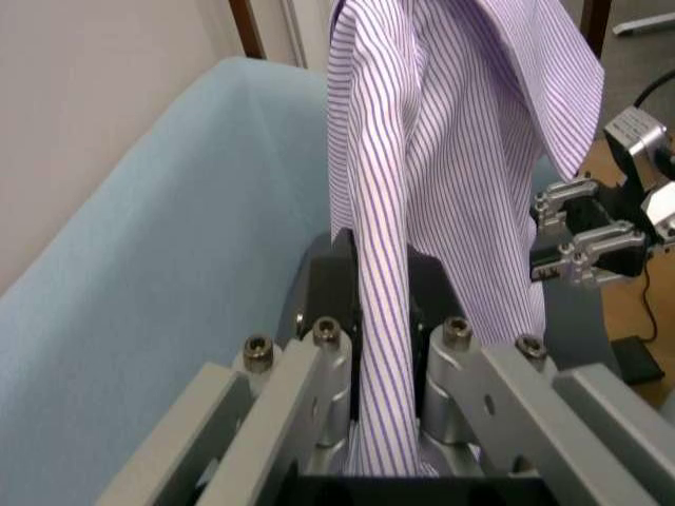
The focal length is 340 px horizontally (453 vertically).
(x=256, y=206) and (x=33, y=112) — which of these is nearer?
(x=33, y=112)

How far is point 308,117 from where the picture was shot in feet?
2.332

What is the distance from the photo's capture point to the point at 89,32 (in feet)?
1.689

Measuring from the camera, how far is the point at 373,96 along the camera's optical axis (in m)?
0.130

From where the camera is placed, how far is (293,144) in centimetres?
74.2

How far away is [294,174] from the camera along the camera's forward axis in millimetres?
773

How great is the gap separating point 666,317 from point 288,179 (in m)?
1.096

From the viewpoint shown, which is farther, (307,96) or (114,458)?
(307,96)

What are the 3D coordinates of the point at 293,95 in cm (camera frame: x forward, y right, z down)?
(70.7, -8.4, -24.6)

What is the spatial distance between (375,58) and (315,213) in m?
0.694

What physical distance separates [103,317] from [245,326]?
0.280m

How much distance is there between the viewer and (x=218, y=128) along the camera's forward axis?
0.645m

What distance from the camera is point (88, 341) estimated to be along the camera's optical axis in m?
0.429

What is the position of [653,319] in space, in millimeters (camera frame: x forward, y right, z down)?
(973, 915, 142)

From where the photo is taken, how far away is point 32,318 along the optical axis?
39.1 centimetres

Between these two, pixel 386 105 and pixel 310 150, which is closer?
pixel 386 105

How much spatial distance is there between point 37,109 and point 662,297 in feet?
4.865
